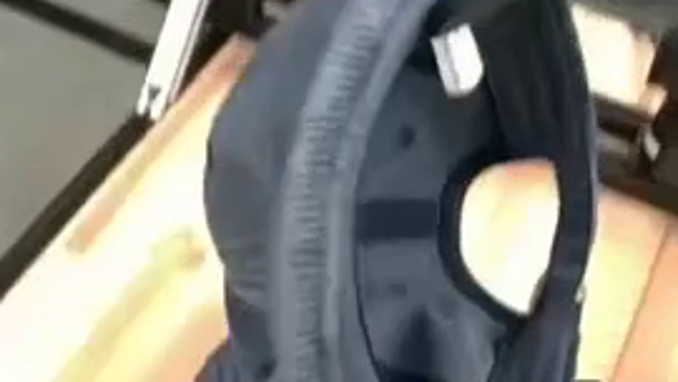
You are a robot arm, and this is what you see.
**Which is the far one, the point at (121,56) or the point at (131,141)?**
The point at (121,56).

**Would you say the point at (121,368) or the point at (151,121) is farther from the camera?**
The point at (151,121).

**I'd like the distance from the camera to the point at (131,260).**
54.8 cm.

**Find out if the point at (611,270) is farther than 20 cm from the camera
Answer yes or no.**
Yes.

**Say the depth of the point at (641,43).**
72.0 cm.

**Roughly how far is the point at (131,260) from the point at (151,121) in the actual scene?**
12.6 cm.

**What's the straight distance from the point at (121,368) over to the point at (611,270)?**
34.0 cm.

